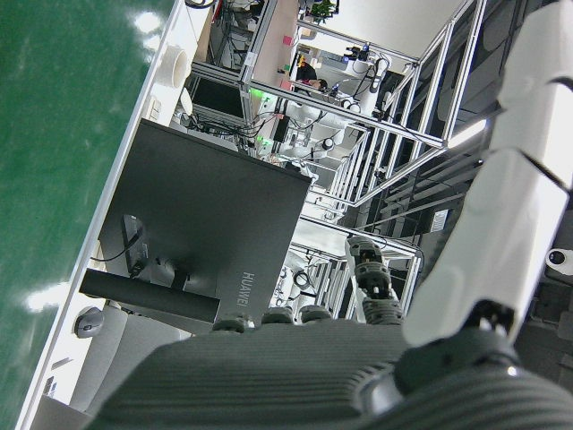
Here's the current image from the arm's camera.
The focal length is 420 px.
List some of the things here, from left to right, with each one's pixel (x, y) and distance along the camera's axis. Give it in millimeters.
computer mouse: [88, 324]; 994 mm
black monitor: [196, 215]; 606 mm

